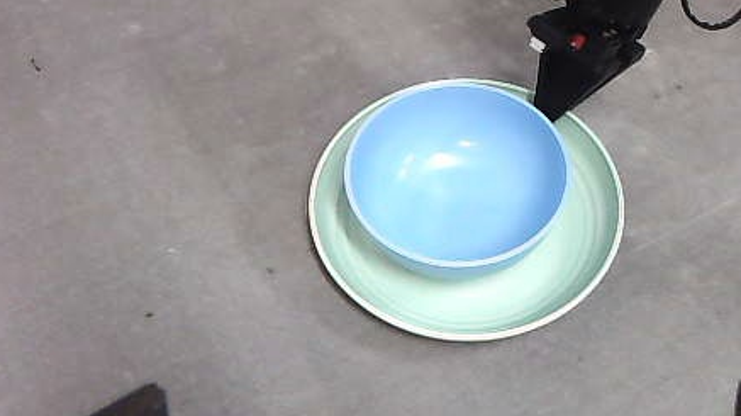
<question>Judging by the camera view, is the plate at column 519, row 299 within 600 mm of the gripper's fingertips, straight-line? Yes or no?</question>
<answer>yes</answer>
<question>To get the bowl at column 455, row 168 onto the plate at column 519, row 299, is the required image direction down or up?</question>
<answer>down</answer>
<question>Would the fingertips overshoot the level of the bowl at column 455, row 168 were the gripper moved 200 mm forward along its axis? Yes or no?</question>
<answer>no</answer>
